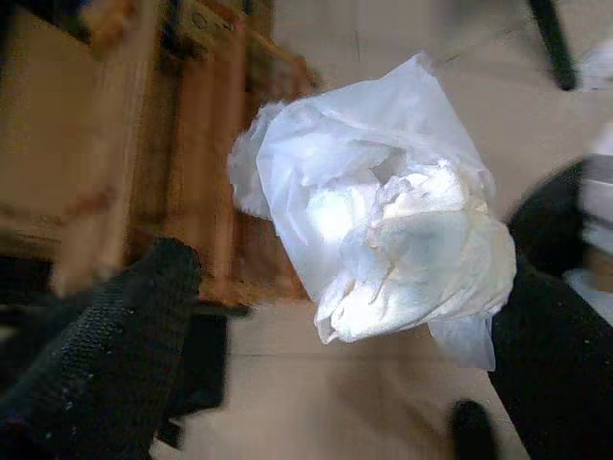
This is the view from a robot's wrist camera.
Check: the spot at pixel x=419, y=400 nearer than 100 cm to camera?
yes
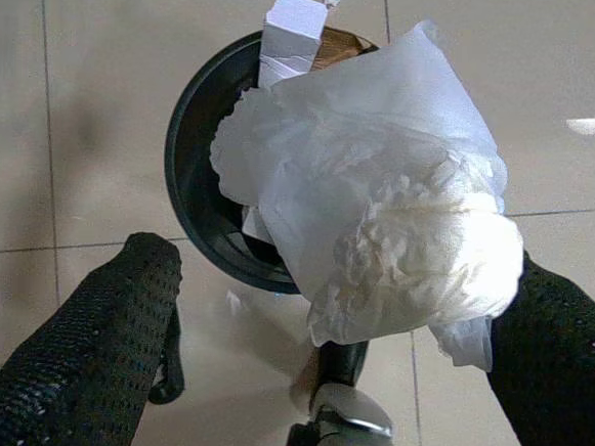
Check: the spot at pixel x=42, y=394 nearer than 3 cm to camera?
no
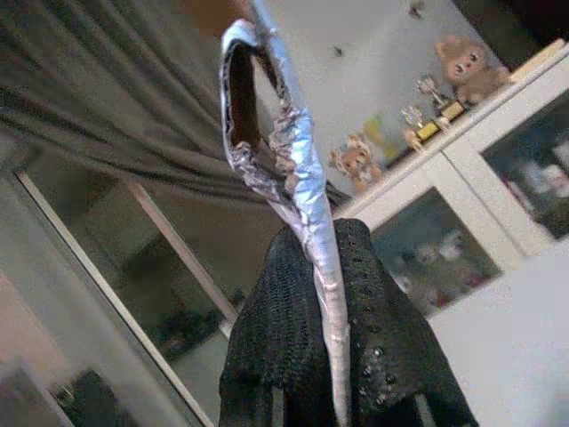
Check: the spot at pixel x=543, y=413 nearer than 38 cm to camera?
yes
